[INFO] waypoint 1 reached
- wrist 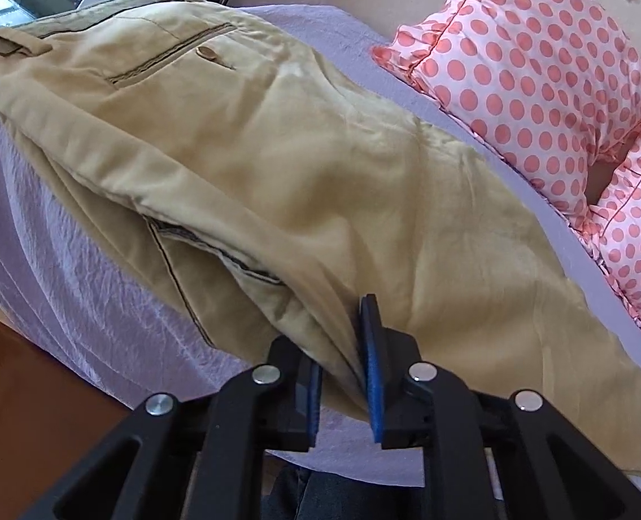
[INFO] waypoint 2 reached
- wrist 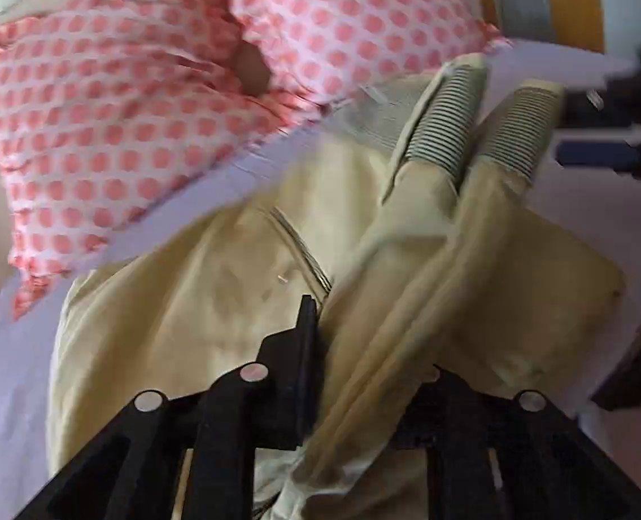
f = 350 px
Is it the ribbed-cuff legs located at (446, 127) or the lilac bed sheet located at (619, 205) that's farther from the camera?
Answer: lilac bed sheet
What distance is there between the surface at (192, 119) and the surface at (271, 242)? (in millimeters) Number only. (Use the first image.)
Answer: 74
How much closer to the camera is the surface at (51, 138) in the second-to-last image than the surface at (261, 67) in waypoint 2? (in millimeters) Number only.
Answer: 429
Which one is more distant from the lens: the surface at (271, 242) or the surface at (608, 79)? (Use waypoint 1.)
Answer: surface at (608, 79)
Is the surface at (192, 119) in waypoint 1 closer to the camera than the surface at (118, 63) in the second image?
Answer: yes
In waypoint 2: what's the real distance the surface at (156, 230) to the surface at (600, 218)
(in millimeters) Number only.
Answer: 416
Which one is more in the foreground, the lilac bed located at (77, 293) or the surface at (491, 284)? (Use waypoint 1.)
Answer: lilac bed located at (77, 293)
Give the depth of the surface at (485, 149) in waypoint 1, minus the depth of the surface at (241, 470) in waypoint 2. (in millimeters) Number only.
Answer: 371
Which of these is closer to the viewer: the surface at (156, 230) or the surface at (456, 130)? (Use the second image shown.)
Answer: surface at (456, 130)
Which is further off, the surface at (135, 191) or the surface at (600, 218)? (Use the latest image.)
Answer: surface at (135, 191)
